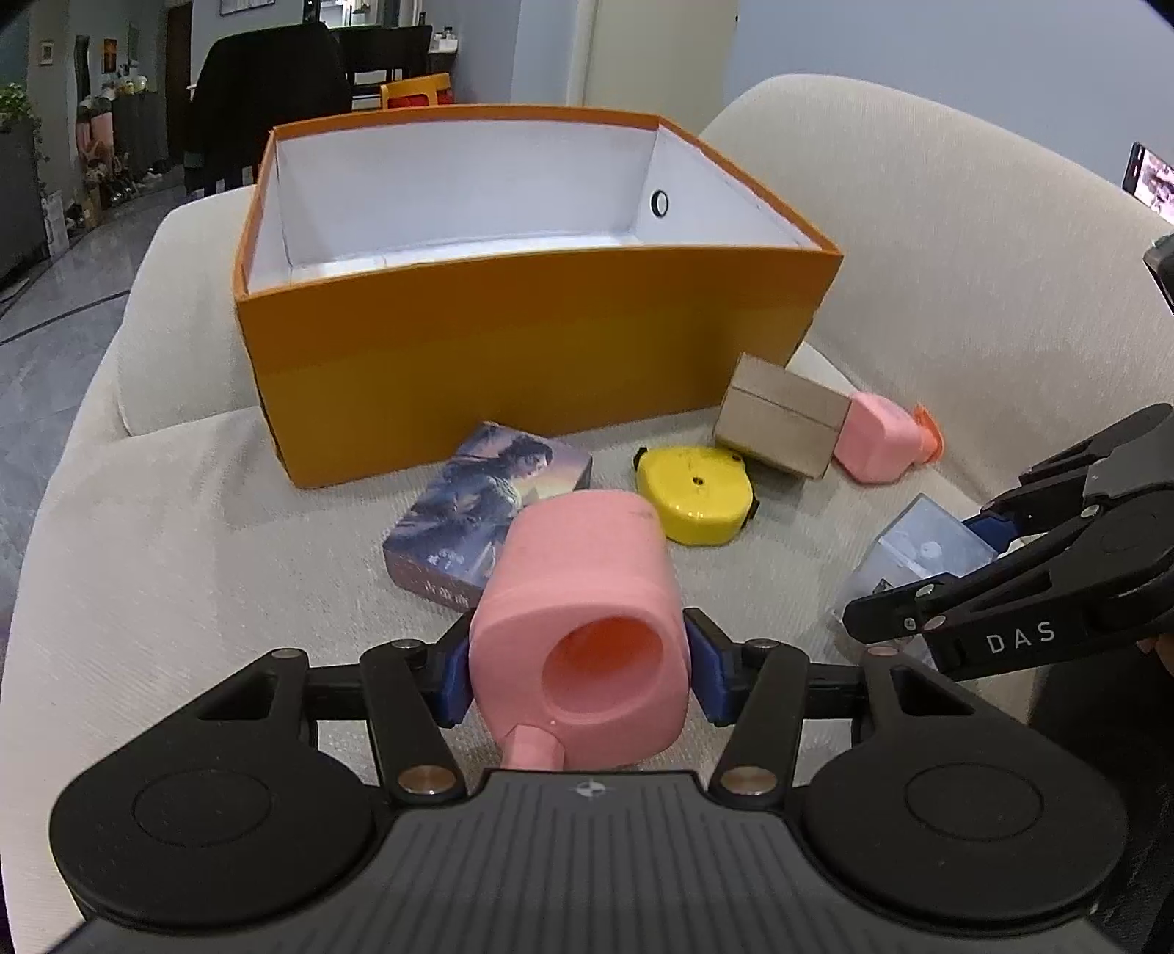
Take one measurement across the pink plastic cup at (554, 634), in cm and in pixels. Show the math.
Physical span ≈ 4.4 cm
Edges: (471, 646), (681, 617)
Span in the image = √((681 − 471)² + (646 − 617)²) = 212 px
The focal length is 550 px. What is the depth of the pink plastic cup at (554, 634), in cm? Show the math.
Distance = focal length × physical span / span in the image = 550 × 4.4 / 212 = 11.4 cm
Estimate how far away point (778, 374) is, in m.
0.239
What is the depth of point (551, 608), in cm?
10.5
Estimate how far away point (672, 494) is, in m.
0.237
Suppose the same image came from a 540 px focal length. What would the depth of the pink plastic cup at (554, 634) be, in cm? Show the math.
Distance = focal length × physical span / span in the image = 540 × 4.4 / 212 = 11.2 cm
